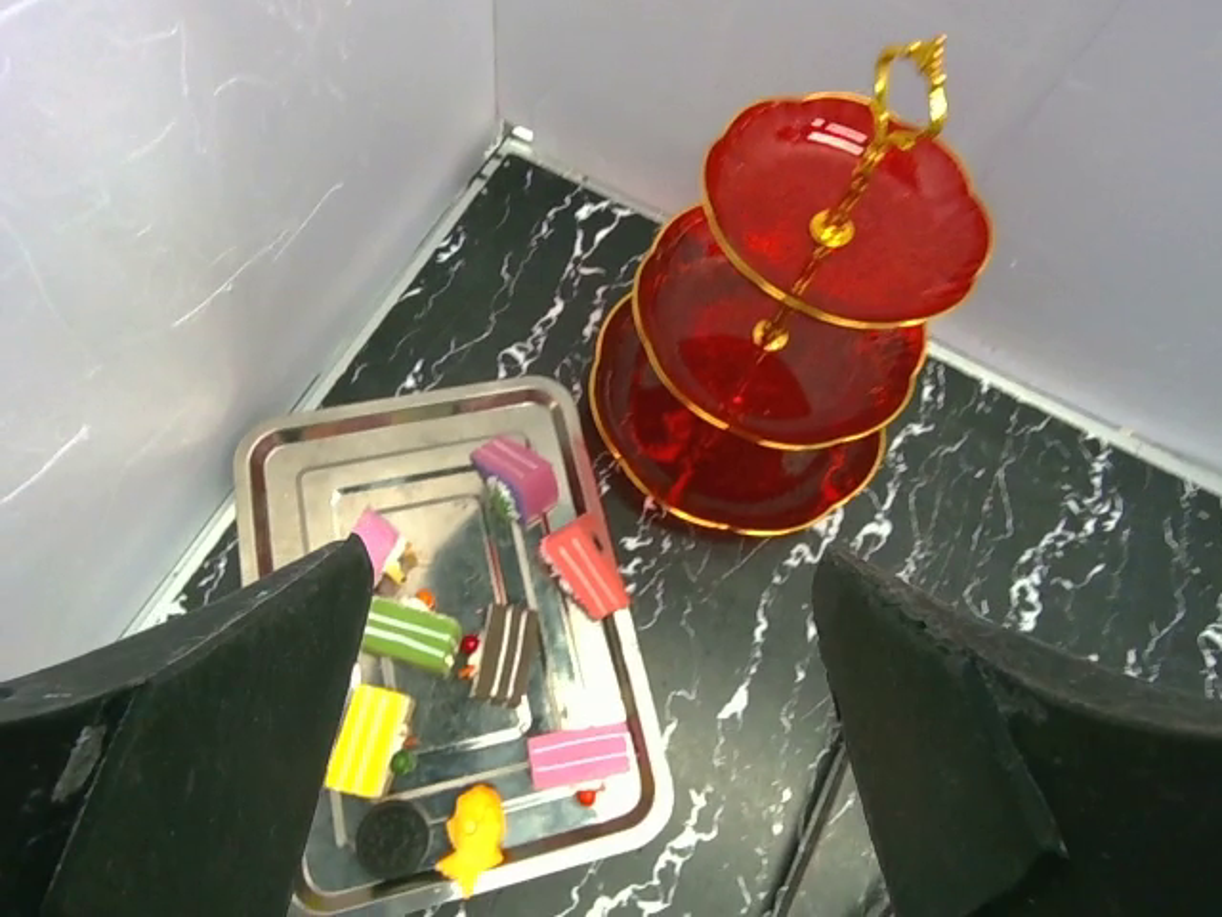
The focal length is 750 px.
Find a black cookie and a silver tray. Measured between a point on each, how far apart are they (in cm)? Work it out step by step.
Black cookie: at (392, 835), depth ≈ 46.6 cm
Silver tray: at (392, 457), depth ≈ 57.0 cm
Offset in the image plane ≈ 23.9 cm
Depth offset = 57.0 − 46.6 = 10.4 cm
Distance = √(offset in the image plane² + depth offset²) = √(23.9² + 10.4²) = 26.1 cm
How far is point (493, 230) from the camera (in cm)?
65.9
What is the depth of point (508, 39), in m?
0.623
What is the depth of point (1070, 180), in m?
0.516
